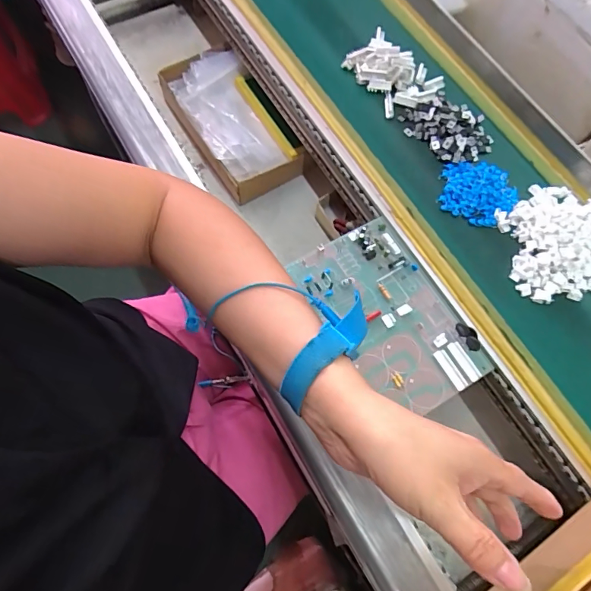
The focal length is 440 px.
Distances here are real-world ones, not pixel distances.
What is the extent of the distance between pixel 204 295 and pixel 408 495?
0.183 m

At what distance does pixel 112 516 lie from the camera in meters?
0.257

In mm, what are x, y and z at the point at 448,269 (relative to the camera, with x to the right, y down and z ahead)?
(153, -26, 440)

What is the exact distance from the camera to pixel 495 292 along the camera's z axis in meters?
0.429

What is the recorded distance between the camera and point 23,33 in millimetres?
1268

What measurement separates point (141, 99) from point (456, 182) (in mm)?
366

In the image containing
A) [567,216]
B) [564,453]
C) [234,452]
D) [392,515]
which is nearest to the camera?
[392,515]

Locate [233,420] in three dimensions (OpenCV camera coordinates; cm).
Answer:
(-7.5, 15.1, 52.9)

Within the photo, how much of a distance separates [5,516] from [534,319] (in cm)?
42.9

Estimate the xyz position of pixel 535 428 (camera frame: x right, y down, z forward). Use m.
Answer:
(0.219, 0.122, 0.401)

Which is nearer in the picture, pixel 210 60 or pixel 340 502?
pixel 340 502

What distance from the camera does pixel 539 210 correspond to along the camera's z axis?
17.71 inches

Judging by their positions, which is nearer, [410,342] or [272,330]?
[272,330]

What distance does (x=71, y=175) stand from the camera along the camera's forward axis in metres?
0.300

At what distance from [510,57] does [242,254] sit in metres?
0.540

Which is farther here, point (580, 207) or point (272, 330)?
point (580, 207)

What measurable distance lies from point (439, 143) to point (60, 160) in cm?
37.2

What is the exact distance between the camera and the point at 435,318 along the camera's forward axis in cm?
43.1

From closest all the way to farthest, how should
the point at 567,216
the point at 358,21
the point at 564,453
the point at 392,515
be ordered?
the point at 392,515, the point at 564,453, the point at 567,216, the point at 358,21

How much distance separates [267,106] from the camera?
0.611 m

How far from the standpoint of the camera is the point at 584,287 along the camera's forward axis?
431 mm

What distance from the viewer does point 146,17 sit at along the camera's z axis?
70.9 cm

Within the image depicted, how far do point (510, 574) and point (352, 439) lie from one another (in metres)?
0.099
